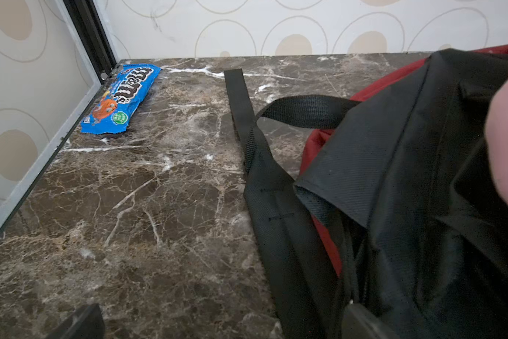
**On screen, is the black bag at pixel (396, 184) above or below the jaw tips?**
above

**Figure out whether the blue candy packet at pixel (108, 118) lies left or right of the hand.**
left

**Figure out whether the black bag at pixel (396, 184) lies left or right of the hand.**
right

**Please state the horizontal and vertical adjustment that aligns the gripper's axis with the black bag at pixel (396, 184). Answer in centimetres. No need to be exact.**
right: 10, up: 2

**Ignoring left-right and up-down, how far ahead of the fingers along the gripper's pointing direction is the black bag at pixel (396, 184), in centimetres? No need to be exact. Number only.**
6

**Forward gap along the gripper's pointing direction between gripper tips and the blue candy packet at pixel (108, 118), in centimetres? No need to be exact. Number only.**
22

